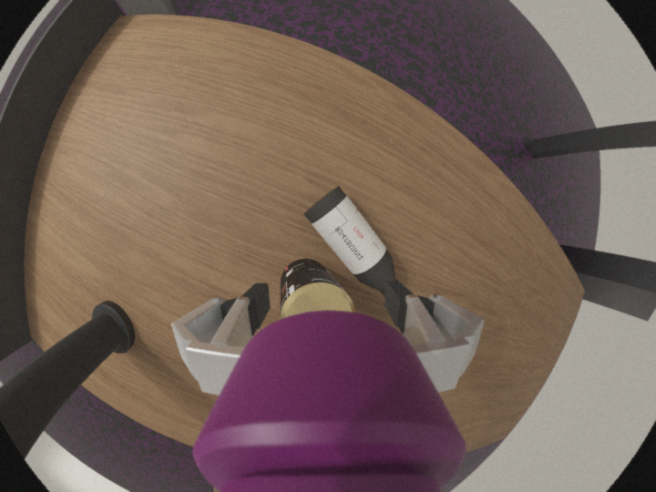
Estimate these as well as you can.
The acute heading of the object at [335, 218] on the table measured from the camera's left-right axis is 51 deg.
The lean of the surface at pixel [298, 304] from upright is 89 deg.
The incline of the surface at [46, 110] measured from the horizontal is 90 deg.
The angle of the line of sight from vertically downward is 13 deg.
